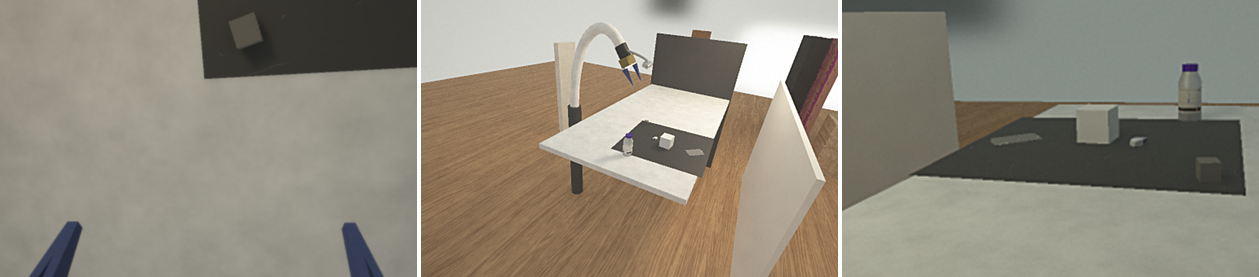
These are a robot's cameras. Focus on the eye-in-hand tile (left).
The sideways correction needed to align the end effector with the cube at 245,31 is 0.6 inches to the right.
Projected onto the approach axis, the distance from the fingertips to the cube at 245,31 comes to 9.0 inches.
